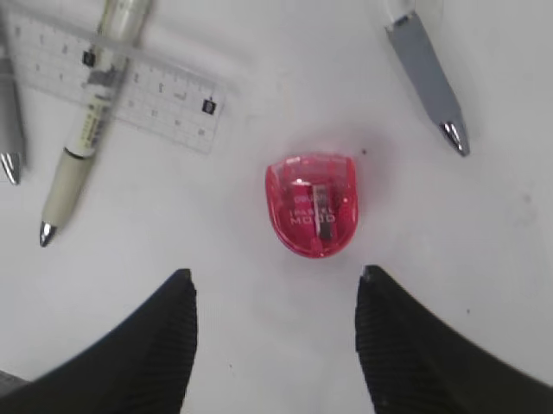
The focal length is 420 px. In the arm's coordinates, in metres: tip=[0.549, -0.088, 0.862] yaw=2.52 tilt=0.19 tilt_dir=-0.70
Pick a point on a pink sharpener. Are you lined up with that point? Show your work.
Pink sharpener: pixel (313, 204)
Going straight down, the gripper lands at: (297, 201)
Offset right in the image ≈ 0.006 m
Offset up in the image ≈ -0.002 m
Image right, in the arm's axes = (cos(yaw), sin(yaw)) = (cos(2.52), sin(2.52)) = (-0.813, 0.582)
Image up, in the arm's axes = (-sin(yaw), cos(yaw)) = (-0.582, -0.813)
Move = offset right × image right + offset up × image up = 0.006 × (-0.813, 0.582) + (-0.002) × (-0.582, -0.813) = (-0.004, 0.005) m
Goal = tip + move = (0.549, -0.088) + (-0.004, 0.005) = (0.545, -0.083) m
Distance to move = √((-0.004)² + 0.005²) = 0.006 m
Lined up (within 0.02 m)? 0.006 < 0.02, so yes
